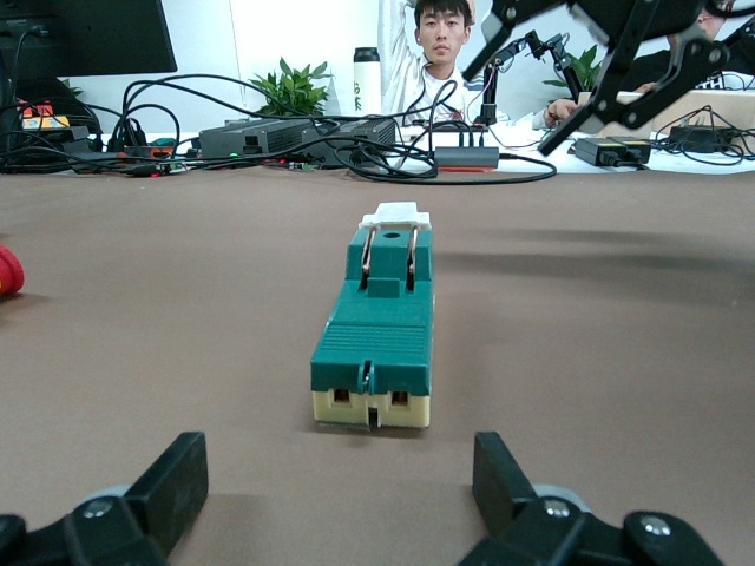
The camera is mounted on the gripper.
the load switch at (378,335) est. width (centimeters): 4.3
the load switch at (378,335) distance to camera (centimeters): 17.9
